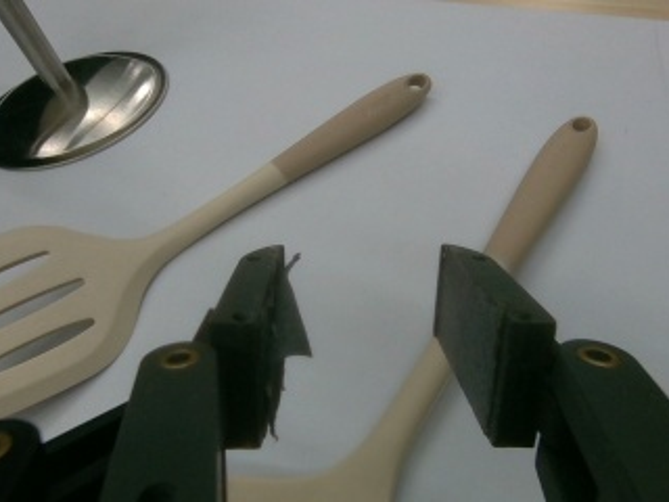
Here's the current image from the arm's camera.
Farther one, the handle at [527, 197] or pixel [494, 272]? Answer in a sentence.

Of the handle at [527, 197] and pixel [494, 272], the more distant from the viewpoint is the handle at [527, 197].

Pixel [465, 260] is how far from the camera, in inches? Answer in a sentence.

Pixel [465, 260] has a depth from the camera of 3.7 inches.

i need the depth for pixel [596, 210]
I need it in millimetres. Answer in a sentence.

The camera is separated from pixel [596, 210] by 231 millimetres.

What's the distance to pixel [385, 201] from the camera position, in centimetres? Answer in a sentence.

The camera is separated from pixel [385, 201] by 24.9 centimetres.

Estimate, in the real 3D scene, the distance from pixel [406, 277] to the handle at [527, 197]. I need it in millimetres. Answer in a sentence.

The real-world distance between pixel [406, 277] and the handle at [527, 197] is approximately 70 millimetres.

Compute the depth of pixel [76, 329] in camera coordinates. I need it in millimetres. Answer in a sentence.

The range from the camera to pixel [76, 329] is 209 millimetres.

